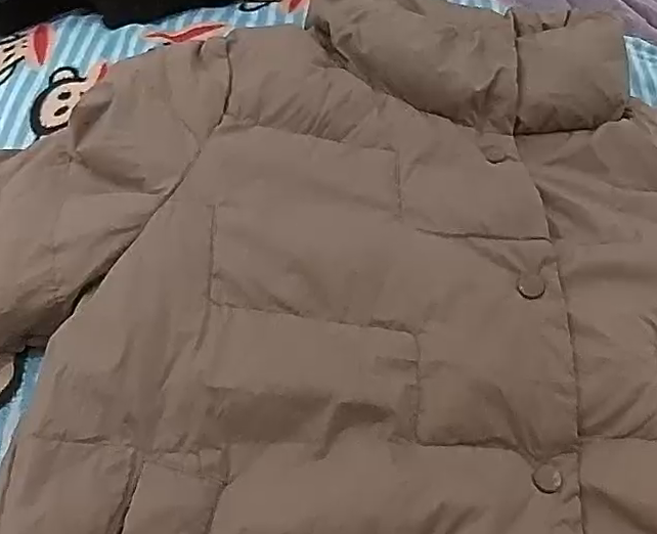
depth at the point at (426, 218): 347 mm.
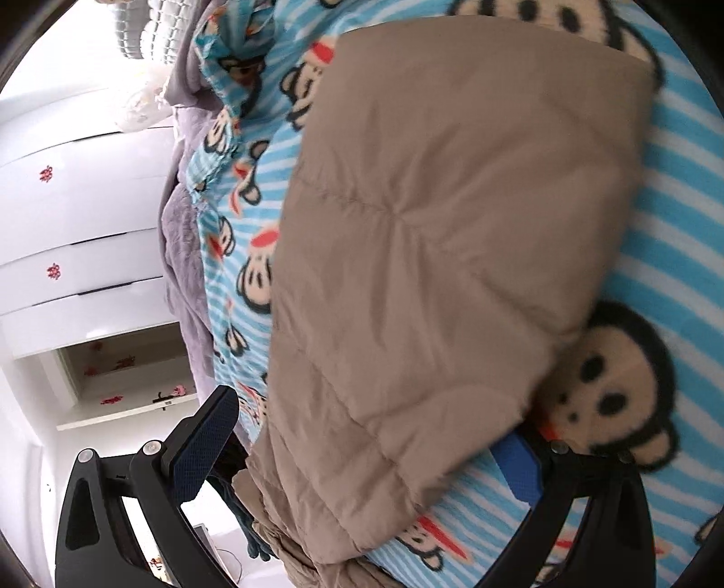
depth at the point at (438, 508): 121 mm.
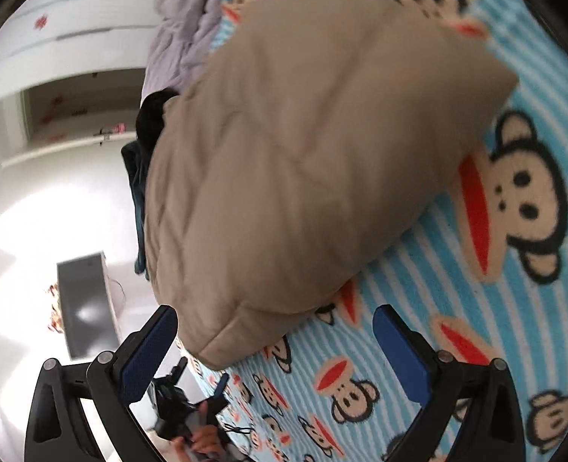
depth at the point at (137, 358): 63 mm.
